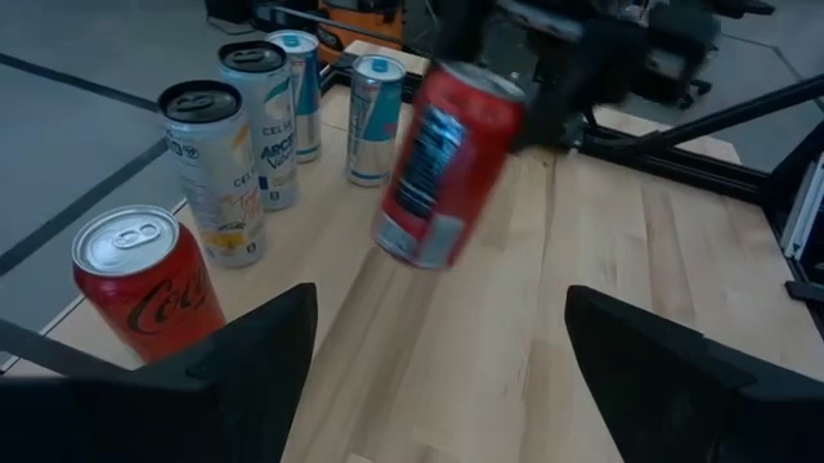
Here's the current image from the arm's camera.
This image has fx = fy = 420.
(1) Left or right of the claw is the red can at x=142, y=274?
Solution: Left.
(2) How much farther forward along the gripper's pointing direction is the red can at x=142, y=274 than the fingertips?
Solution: About 10.9 cm.
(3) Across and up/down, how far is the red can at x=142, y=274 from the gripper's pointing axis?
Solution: Left: 16.0 cm and down: 4.2 cm.
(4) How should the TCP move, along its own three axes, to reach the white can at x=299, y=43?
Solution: Left: 12.7 cm, up: 9.5 cm and forward: 35.7 cm.
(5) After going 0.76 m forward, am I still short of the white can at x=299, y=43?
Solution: No.
